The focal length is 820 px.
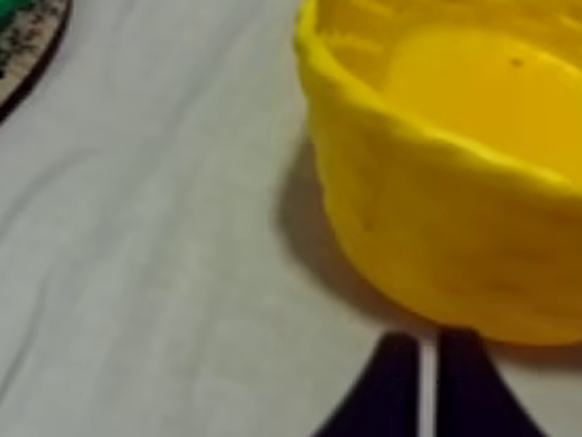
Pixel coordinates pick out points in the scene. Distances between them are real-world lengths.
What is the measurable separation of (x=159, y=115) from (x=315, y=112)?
121mm

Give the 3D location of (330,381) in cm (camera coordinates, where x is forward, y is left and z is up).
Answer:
(29.0, -1.3, -5.8)

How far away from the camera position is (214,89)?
14.88 inches

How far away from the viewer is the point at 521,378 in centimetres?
29.8

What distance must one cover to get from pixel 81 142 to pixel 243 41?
0.334 ft

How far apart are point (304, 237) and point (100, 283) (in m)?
0.084

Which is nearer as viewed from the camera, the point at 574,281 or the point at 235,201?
the point at 574,281

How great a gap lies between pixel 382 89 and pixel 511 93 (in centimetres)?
6.9

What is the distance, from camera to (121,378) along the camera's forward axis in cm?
28.1

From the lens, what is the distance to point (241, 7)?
1.375 ft

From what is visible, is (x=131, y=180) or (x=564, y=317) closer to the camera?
(x=564, y=317)

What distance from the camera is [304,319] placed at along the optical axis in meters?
0.305

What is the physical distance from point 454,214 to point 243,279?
0.327 feet

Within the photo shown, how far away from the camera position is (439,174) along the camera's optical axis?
23.4 centimetres

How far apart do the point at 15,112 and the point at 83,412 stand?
0.488 feet

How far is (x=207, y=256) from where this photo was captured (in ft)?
1.043

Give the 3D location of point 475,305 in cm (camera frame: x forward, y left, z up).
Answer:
(28.3, -6.5, -3.1)

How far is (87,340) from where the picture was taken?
0.288 metres

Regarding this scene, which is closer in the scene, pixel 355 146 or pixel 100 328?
pixel 355 146

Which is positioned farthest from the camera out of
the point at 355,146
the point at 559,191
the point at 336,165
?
the point at 336,165

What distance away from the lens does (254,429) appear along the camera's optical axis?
0.275m

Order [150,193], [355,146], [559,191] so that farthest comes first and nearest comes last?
[150,193] → [355,146] → [559,191]

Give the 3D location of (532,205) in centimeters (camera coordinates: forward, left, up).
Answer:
(22.8, -6.9, 0.4)
